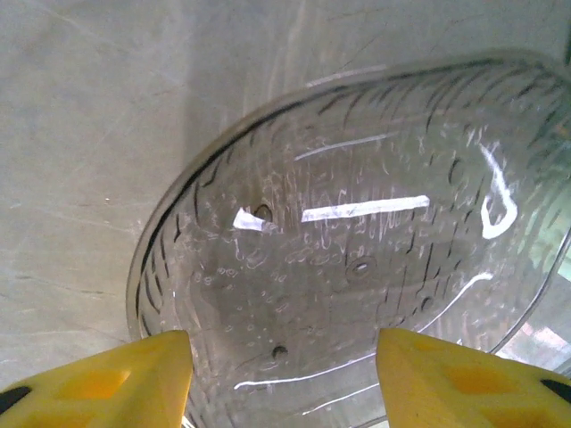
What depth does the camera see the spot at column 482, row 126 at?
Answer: 121 mm
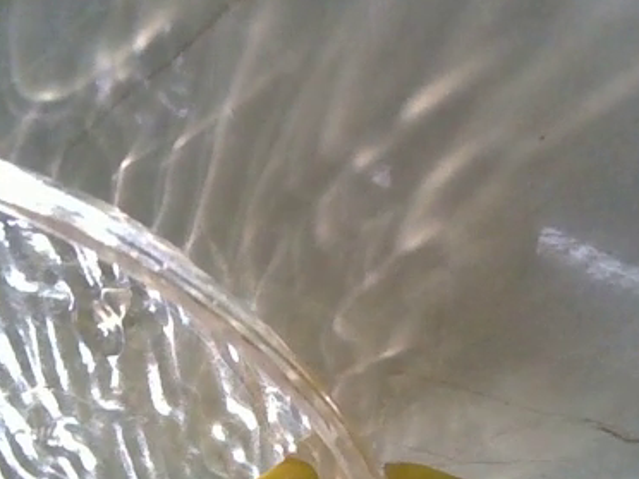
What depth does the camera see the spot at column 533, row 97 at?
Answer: 62 mm
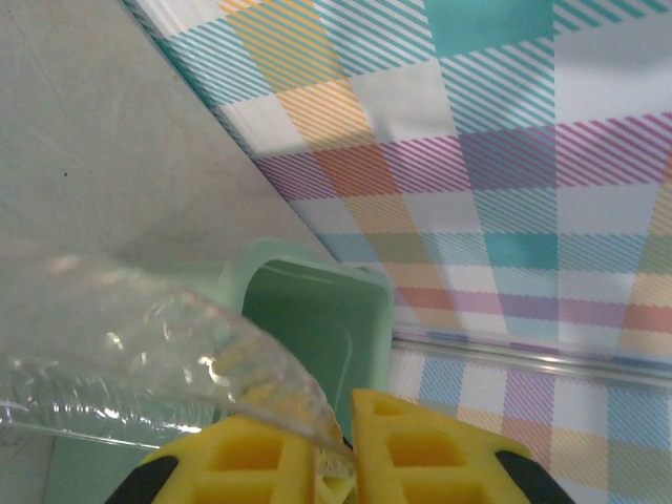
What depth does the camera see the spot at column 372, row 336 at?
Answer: 440 mm
